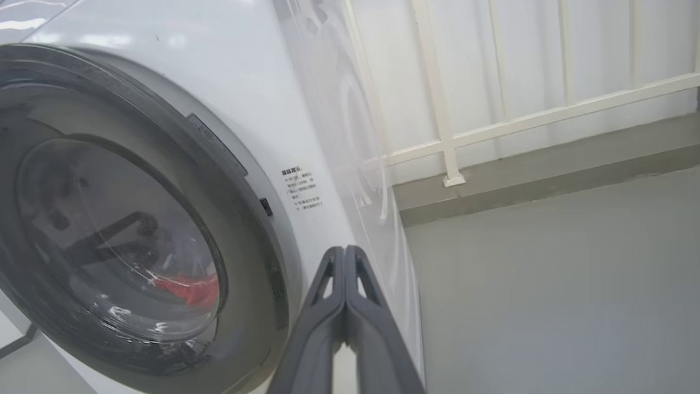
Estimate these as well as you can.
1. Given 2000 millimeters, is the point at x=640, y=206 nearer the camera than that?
yes
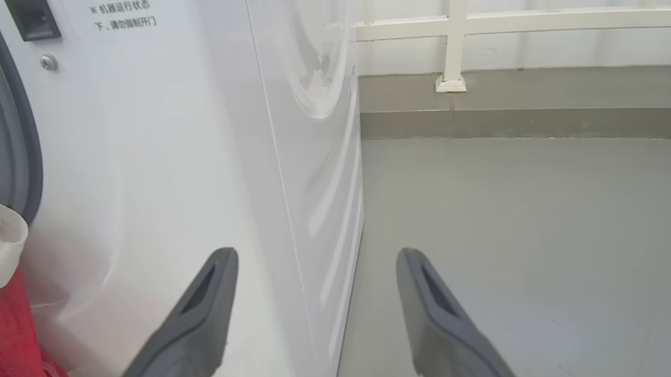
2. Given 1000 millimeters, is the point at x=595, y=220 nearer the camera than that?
yes
